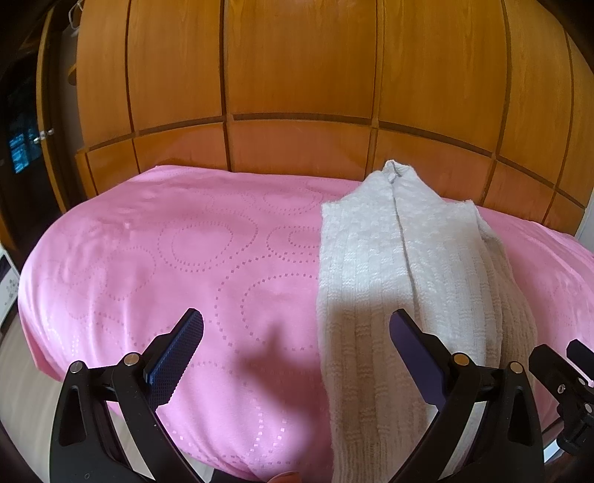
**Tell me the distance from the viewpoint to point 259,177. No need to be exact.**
About 473 millimetres

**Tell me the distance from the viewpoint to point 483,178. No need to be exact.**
About 424 millimetres

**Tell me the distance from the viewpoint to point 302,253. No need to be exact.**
About 271 millimetres

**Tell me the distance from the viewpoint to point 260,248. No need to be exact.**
About 274 millimetres

